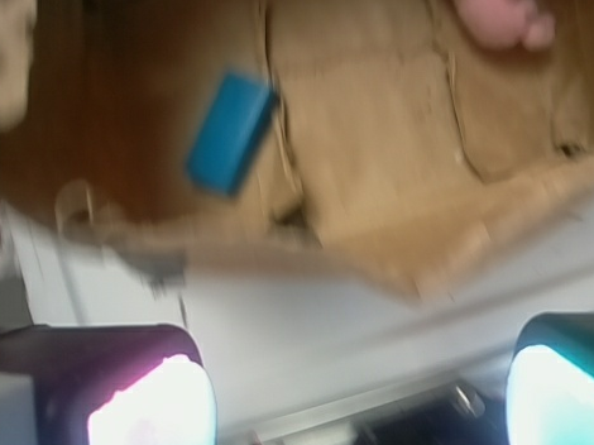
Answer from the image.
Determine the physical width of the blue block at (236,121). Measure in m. 0.03
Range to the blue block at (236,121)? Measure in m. 0.23
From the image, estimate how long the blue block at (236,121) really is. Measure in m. 0.06
